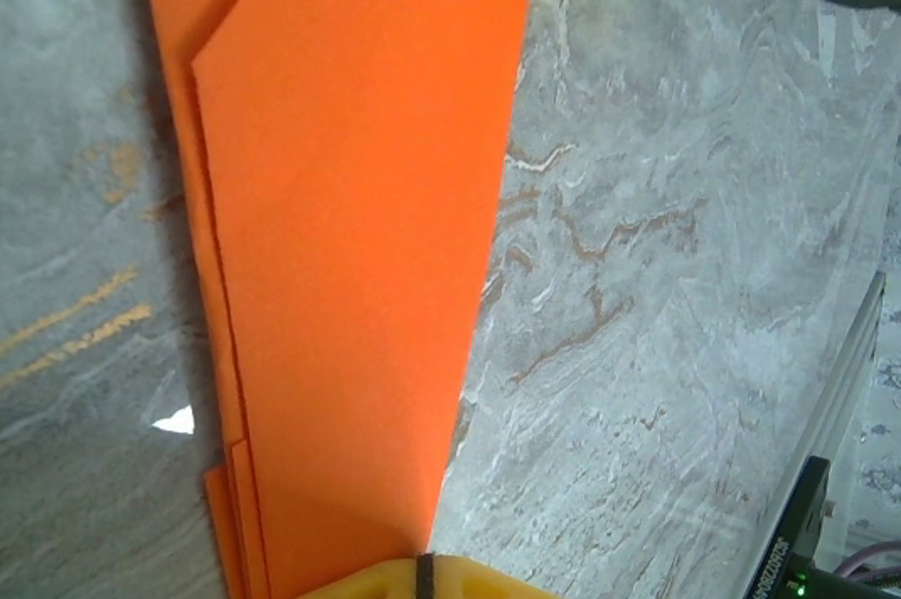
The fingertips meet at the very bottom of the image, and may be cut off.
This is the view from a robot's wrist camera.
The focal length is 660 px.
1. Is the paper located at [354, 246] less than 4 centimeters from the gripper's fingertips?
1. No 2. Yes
1. No
